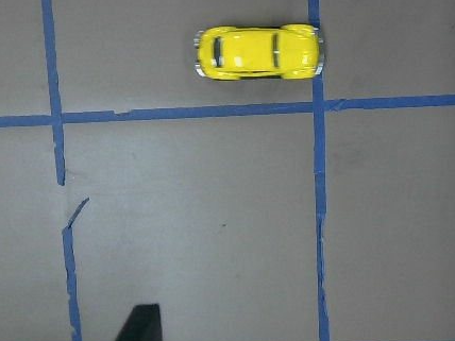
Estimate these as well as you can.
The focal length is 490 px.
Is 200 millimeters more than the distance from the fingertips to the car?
No.
